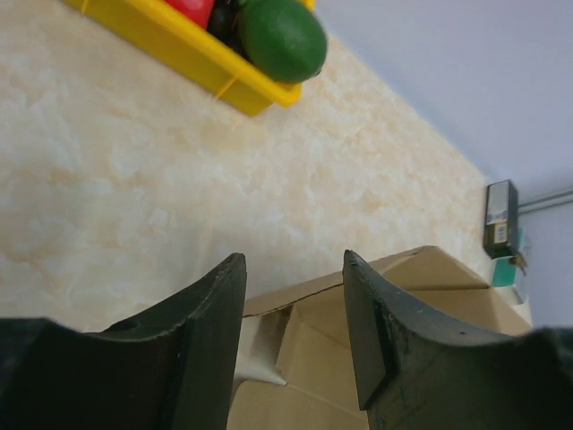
if the hand moves 0.095 m straight ahead, does it still fall short of the yellow fruit tray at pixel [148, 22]
(yes/no) Yes
Looking at the image, how far left or right of the fingertips is the yellow fruit tray (meters)? Round it. 0.12 m to the left
Does reaching the cardboard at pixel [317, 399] mean moving the hand left or right? Right
